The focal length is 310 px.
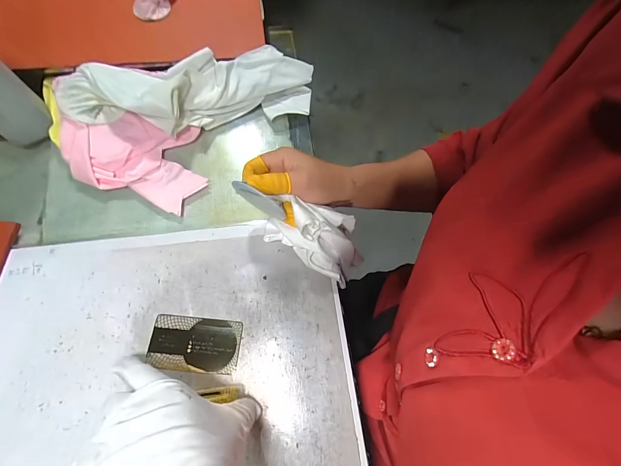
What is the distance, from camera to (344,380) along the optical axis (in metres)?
0.29

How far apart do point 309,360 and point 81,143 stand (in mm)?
356

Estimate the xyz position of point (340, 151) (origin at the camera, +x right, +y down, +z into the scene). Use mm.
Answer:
(137, -370, 1395)

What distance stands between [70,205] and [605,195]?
0.47 meters

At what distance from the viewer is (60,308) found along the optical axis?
0.31 m

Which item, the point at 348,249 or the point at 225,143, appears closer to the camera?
the point at 348,249

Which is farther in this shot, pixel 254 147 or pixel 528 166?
pixel 254 147

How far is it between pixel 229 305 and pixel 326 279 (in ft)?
0.34

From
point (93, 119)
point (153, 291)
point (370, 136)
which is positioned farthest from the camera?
point (370, 136)

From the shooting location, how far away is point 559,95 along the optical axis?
183 mm

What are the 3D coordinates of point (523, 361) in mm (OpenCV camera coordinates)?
(105, 63, 151)

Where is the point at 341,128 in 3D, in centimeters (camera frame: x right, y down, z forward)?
(15.7, -53.3, 157.0)

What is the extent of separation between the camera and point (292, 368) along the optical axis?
0.957 feet

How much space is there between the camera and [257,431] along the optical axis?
0.897 ft

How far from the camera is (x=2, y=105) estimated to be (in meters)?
0.33

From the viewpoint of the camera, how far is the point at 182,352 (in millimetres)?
296

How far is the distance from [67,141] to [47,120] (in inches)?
1.88

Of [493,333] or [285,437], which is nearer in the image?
[493,333]

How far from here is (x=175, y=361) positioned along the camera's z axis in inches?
11.53

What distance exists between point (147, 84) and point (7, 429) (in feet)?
1.23

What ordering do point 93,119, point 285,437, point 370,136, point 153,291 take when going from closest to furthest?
point 285,437 < point 153,291 < point 93,119 < point 370,136

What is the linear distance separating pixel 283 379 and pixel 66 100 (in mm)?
405

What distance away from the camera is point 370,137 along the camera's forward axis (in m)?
1.38
